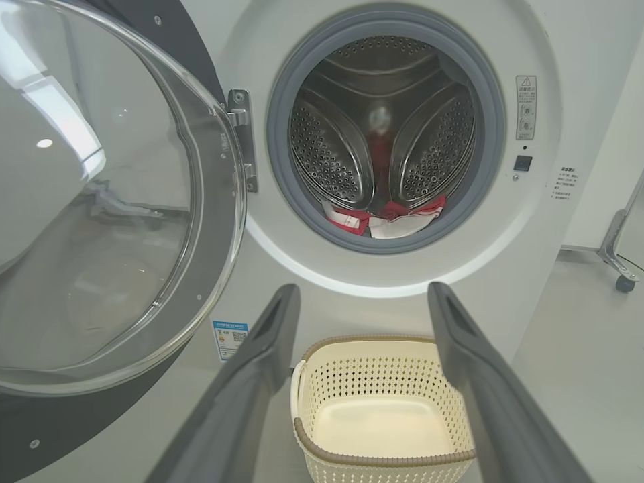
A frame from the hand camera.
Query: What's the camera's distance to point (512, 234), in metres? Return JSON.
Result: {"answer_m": 0.411}
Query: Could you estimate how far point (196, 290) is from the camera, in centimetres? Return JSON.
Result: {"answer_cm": 31.5}
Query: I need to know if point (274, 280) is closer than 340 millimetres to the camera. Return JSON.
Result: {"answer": false}
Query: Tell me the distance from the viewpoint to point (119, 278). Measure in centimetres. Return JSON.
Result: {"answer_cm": 27.2}
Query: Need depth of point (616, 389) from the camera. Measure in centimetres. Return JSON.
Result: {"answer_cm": 66.7}
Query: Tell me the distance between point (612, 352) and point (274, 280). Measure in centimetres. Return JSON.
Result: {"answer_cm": 89.6}
